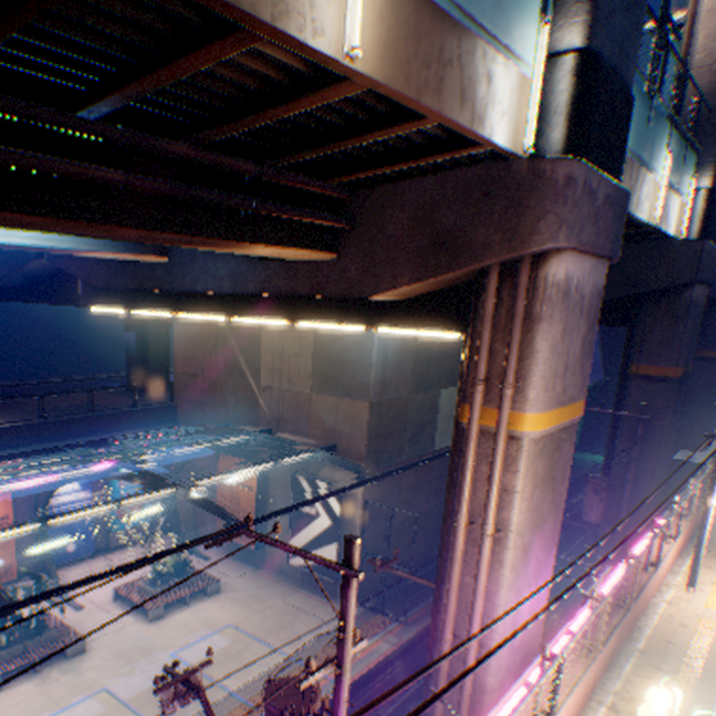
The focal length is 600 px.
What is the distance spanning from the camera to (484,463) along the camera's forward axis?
11994 mm

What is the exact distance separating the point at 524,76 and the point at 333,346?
15.8m

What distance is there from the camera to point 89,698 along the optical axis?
678 inches

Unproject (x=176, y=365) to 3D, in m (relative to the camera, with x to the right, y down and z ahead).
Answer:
(-9.70, 0.49, 31.34)

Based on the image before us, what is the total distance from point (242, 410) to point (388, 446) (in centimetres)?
735

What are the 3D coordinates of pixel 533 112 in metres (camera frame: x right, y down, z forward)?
(2.66, -3.76, 10.95)

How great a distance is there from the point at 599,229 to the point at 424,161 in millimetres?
3673

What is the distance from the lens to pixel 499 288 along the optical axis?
460 inches

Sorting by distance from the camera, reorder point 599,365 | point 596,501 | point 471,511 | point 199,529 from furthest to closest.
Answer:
point 599,365 → point 199,529 → point 596,501 → point 471,511

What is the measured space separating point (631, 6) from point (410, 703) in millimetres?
20364

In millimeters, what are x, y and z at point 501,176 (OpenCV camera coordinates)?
(2240, -2851, 11076)

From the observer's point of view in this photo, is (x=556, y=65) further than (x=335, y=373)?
No

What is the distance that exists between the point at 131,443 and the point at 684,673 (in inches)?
797

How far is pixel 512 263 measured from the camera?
11547 mm

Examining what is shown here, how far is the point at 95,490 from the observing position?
2743cm

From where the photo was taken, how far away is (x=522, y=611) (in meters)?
12.7

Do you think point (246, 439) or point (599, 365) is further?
point (599, 365)

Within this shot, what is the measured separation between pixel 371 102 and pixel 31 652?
65.8ft

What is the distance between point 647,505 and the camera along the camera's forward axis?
23.7 meters

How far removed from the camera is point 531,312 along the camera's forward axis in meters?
11.4

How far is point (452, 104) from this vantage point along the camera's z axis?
353 inches

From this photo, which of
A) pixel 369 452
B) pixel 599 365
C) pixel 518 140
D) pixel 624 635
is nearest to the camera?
pixel 518 140

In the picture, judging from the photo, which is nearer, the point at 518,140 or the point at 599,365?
the point at 518,140
